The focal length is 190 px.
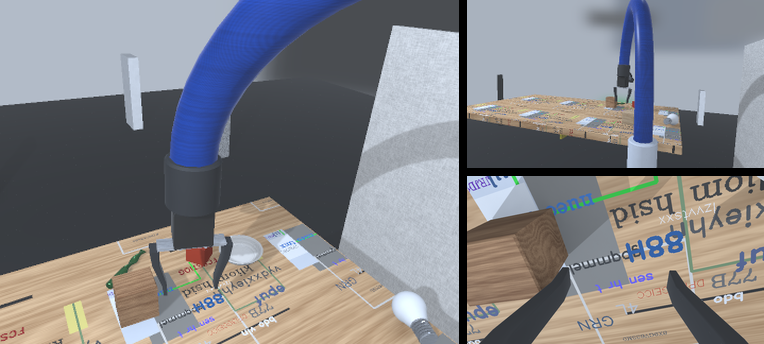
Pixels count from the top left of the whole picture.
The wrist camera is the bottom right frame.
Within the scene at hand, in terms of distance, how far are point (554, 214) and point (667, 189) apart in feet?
0.304

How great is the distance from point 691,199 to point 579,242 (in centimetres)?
9.9

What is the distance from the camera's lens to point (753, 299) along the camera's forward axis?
193mm

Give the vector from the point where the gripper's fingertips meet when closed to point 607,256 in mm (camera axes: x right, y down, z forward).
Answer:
(-10, -16, 40)

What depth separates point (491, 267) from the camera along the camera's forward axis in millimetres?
117

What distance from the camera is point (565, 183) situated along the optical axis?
15.0 cm

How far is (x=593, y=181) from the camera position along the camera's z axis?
0.148 meters

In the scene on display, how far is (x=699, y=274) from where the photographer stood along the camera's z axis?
0.182 m

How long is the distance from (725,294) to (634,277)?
0.302ft

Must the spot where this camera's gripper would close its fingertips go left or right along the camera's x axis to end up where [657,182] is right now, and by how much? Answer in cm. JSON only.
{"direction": "right", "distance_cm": 2.9}

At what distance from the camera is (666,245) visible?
6.69 inches

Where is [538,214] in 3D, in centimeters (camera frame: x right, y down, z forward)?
(-5.7, -3.4, 14.4)

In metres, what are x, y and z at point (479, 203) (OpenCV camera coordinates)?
(-0.112, -0.047, 0.161)

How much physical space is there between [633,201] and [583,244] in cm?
5.7

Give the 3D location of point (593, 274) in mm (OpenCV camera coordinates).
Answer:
(-21, 14, 189)

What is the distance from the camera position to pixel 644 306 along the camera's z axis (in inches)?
8.06

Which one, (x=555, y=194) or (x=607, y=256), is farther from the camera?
(x=607, y=256)

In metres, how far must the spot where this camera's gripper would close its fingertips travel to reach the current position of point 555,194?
0.083

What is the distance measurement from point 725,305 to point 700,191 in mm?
121

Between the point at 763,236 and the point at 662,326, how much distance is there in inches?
5.13

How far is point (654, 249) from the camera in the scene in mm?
172

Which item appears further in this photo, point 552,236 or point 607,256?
point 607,256

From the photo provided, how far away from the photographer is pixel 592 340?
9.26 inches
